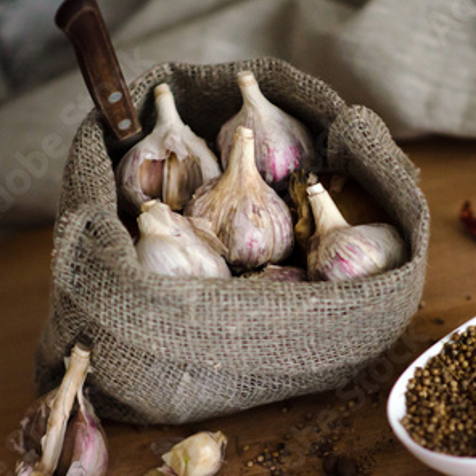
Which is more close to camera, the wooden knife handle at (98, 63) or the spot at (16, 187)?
wooden knife handle at (98, 63)
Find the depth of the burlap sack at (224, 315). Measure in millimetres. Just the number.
521
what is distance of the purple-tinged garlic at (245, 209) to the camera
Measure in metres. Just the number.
0.564
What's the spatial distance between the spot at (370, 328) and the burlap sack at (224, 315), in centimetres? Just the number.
6.8
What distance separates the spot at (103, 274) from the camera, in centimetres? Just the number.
52.9
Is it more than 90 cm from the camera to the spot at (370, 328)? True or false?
false
